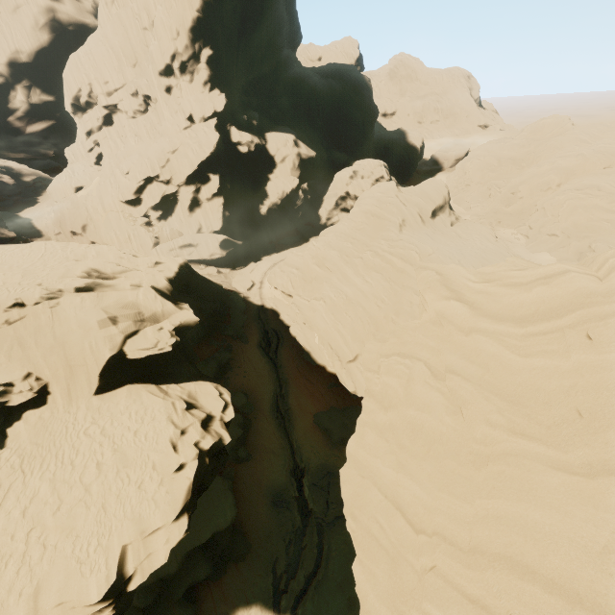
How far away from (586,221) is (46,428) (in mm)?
58547

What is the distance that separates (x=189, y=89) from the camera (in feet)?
165

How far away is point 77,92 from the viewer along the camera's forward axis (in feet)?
187

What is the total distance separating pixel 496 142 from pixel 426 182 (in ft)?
111

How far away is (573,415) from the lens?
720 cm

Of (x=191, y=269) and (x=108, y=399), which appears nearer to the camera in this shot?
(x=108, y=399)

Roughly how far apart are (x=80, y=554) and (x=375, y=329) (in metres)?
27.1

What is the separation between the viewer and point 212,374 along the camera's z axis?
33.8m

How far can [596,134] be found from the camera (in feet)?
172

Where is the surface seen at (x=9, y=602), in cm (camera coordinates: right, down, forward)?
(-967, 957, 996)

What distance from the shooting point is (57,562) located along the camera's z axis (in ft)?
34.9

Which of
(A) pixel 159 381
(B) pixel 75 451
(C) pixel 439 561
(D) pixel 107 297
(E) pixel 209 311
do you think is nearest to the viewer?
(C) pixel 439 561

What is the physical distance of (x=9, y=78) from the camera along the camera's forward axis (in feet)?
262

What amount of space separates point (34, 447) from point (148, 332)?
7296 millimetres

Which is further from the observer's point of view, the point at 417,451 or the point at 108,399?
the point at 108,399

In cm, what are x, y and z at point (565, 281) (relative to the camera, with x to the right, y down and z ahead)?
(767, -79, 914)

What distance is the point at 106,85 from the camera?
54938 millimetres

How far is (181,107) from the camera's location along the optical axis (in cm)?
5059

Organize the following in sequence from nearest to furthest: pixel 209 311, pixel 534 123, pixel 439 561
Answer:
1. pixel 439 561
2. pixel 209 311
3. pixel 534 123

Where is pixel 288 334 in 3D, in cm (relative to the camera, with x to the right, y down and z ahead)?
(-251, 367, 4116)

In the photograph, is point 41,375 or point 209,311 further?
point 209,311

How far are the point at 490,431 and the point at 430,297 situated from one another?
5.68m

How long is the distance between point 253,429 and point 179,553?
12.6 m
